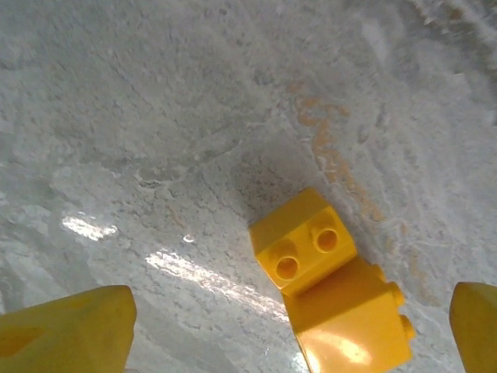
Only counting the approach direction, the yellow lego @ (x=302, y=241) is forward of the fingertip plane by 3.1 centimeters.
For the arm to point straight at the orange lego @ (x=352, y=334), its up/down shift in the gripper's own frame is 3.9 centimeters down.
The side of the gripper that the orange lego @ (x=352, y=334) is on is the right.
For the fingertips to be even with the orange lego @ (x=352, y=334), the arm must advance 2.2 centimeters.
